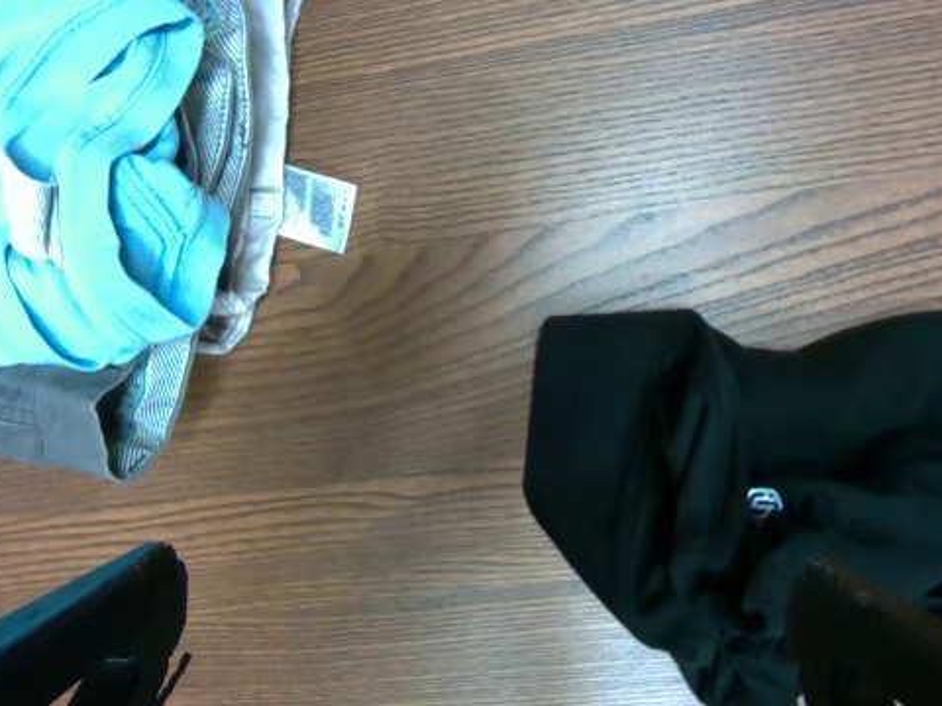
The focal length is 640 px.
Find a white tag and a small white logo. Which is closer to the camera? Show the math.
White tag: pixel (320, 197), depth ~ 32.8 cm
Small white logo: pixel (766, 501), depth ~ 27.0 cm
Compare the depths: 27.0 < 32.8
Answer: small white logo
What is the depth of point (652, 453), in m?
0.309
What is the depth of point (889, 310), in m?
0.320
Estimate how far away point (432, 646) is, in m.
0.361
